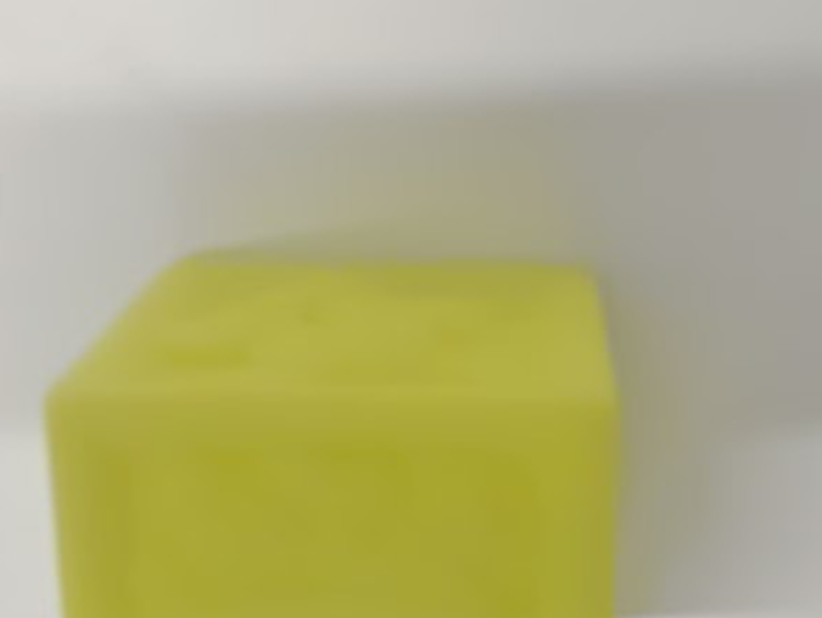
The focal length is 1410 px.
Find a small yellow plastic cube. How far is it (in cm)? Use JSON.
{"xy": [334, 476], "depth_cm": 14.0}
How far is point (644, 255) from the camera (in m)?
0.184
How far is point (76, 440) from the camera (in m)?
0.140
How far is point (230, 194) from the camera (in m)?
0.182
